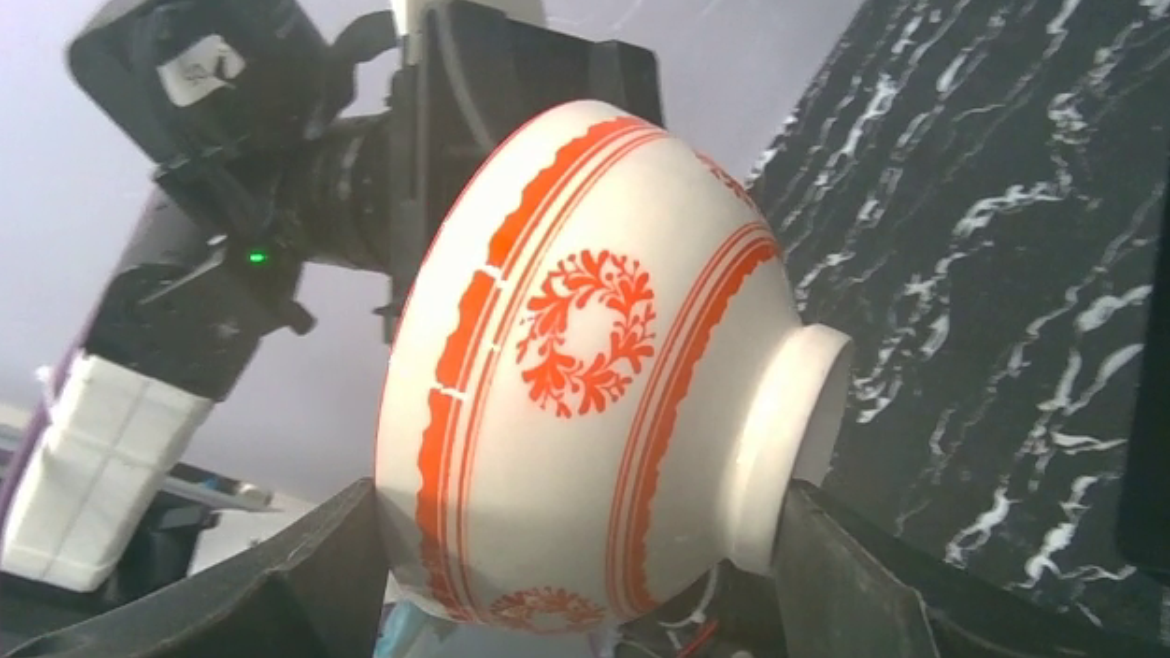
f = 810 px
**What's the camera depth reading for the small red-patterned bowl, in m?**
roughly 0.128 m

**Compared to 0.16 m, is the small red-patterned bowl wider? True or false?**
false

